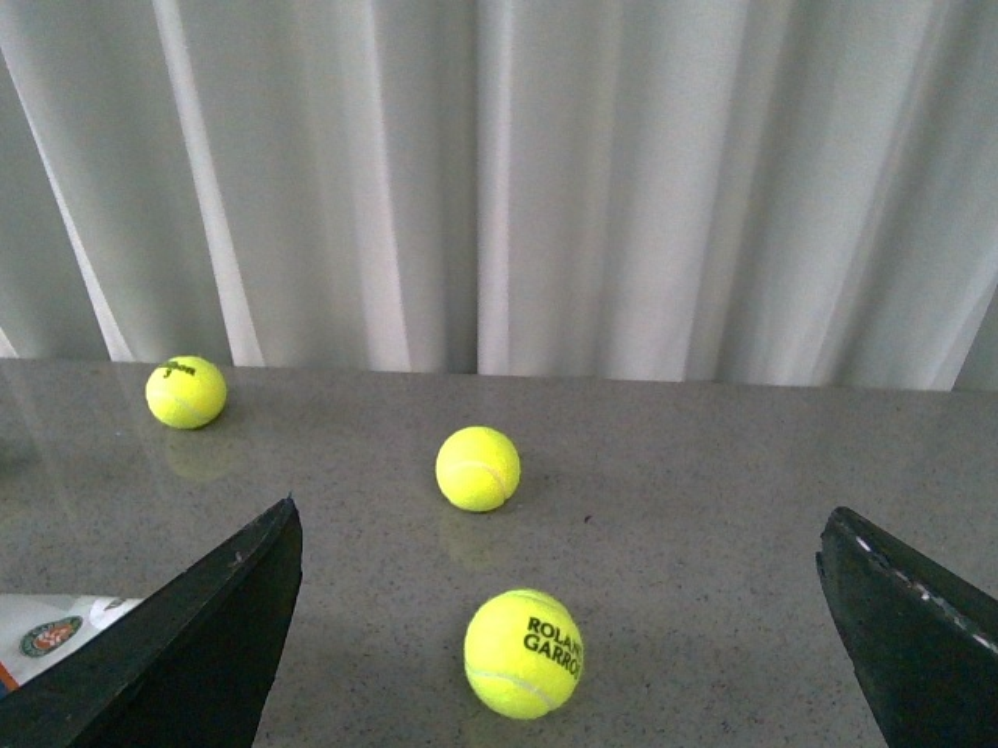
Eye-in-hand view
**Question:** Compute the up-down displacement of the ball at (x=524, y=655) from the gripper's pointing axis in the end effector's frame. Report lengths in millimeters.
**Answer:** down: 221

**Question:** Robot self-check: advance 60 mm in gripper direction; still short of the ball at (x=524, y=655)?
**Answer:** yes

